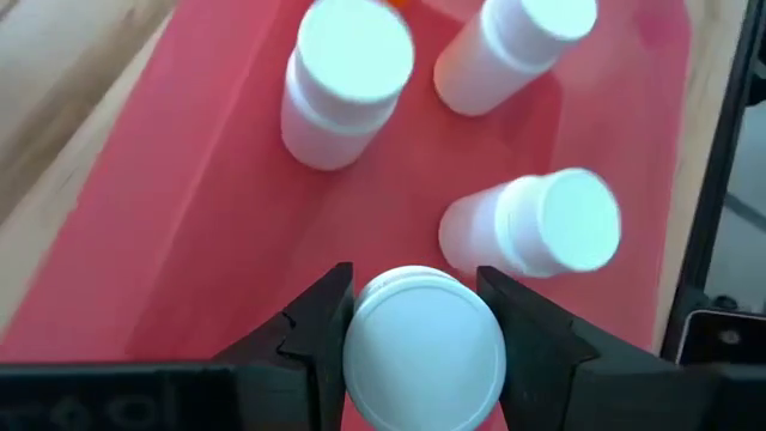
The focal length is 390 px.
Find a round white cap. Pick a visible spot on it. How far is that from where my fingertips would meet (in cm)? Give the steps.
Where the fingertips would meet: at (422, 286), depth ≈ 11.0 cm
Round white cap: at (541, 25), depth ≈ 13.9 cm
Ahead = object depth − fingertip depth = 13.9 − 11.0 = 2.9 cm
Right of the fingertips ≈ 4.6 cm
Down from the fingertips ≈ -8.9 cm
Straight-line distance = √(ahead² + right² + down²) = √(2.9² + 4.6² + (-8.9)²) = 10.4 cm
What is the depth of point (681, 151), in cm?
25.8
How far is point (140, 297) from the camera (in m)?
0.15
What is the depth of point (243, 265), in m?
0.17
